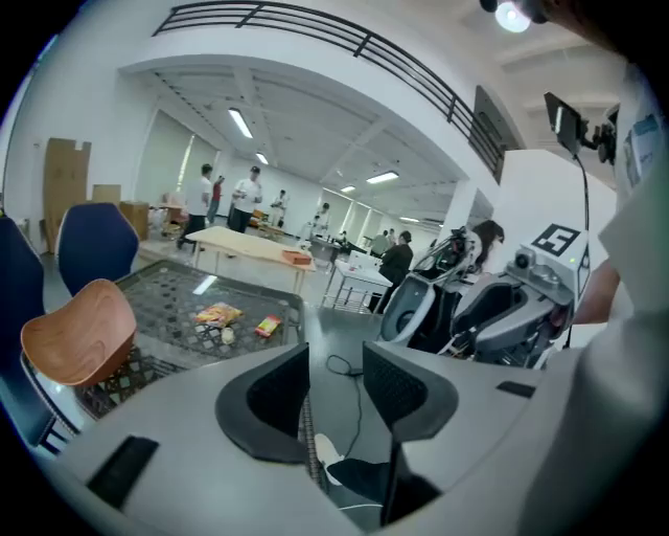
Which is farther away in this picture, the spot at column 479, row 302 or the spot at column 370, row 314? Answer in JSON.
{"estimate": "spot at column 370, row 314"}
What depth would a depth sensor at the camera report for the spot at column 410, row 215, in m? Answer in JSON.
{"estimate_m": 5.0}
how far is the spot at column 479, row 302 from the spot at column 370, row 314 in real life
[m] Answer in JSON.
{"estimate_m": 2.1}
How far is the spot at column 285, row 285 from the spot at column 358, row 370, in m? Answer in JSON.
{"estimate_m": 1.9}
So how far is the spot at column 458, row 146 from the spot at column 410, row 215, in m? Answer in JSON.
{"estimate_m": 3.7}
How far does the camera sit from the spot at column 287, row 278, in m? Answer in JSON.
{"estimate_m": 2.9}
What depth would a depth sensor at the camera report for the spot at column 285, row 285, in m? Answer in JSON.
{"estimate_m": 2.6}
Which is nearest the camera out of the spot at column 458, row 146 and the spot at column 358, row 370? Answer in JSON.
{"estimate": "spot at column 358, row 370"}
